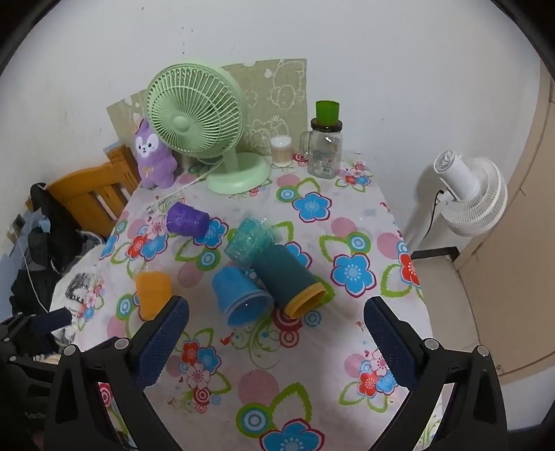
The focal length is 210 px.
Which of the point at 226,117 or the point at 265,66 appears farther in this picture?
the point at 265,66

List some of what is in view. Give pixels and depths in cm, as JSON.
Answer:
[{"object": "glittery teal cup", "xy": [248, 241], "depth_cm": 33.6}, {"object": "purple cup", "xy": [187, 219], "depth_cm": 38.6}, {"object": "light blue cup", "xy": [239, 295], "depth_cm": 26.4}, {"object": "orange cup", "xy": [153, 290], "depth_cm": 29.1}]

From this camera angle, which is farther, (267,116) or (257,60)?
(267,116)

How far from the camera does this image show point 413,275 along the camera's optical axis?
0.327 meters

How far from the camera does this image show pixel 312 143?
0.451 meters

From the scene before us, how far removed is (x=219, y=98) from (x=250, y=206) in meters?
0.243

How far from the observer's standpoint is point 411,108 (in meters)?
0.456

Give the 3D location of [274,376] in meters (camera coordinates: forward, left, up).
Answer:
(0.253, 0.001, -0.194)

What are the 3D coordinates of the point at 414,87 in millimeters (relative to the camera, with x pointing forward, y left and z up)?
(400, -397, 430)

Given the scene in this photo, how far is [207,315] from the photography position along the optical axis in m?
0.318

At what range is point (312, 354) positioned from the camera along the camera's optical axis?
0.882 feet

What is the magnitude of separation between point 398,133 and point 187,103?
23.31 inches

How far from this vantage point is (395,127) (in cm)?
51.6

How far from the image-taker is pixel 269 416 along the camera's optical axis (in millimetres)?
215

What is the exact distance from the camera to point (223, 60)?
37.9 cm

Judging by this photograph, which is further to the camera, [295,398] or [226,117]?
[226,117]

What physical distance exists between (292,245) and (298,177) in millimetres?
207

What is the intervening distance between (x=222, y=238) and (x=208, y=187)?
18.2 cm
